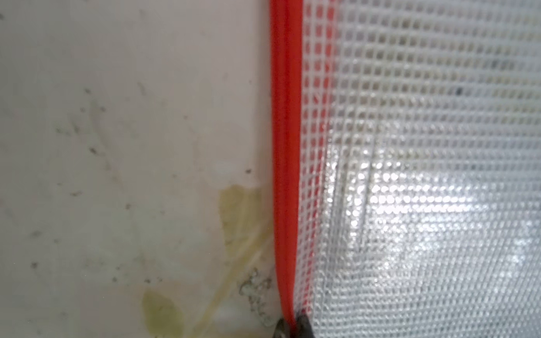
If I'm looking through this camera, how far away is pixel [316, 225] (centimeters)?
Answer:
It's 7.8 centimeters away.
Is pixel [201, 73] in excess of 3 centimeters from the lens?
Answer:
Yes
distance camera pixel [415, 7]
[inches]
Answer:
2.4 inches or so.
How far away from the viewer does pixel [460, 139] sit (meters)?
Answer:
Depth: 0.069 meters.
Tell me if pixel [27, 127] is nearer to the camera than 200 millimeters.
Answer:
Yes
